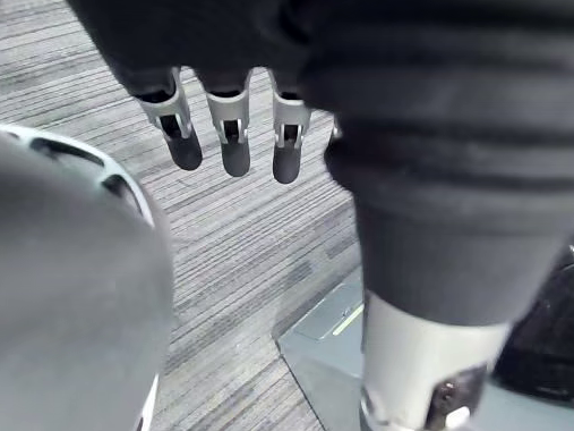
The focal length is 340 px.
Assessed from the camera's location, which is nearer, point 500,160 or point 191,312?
point 500,160

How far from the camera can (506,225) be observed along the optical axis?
6.7 cm

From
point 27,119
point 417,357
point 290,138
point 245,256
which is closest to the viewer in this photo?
point 417,357

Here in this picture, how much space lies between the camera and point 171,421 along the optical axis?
0.525 meters

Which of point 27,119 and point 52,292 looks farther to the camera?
point 27,119

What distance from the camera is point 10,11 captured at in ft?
1.630

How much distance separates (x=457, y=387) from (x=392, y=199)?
0.209ft

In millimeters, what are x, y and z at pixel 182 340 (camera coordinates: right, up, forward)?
(-175, -210, 552)

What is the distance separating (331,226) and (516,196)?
2.209 ft

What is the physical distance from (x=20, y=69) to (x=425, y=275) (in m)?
0.630

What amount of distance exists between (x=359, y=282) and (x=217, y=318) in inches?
10.54

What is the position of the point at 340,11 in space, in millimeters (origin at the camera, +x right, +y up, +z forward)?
(8, 29, 53)

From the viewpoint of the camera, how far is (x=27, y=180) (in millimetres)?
126

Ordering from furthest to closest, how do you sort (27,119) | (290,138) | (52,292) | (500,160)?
(27,119), (290,138), (52,292), (500,160)

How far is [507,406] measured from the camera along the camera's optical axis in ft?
0.968

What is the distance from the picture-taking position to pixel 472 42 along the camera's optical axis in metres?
0.056

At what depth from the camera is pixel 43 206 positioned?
0.418 ft

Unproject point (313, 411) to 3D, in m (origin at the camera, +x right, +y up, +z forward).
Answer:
(0.050, -0.384, 0.654)

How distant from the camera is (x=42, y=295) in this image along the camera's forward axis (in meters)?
0.115

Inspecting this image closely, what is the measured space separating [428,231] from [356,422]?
0.530 m

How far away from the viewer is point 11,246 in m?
0.112

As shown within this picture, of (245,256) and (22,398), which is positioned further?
(245,256)

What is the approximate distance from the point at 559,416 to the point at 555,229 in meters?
0.300
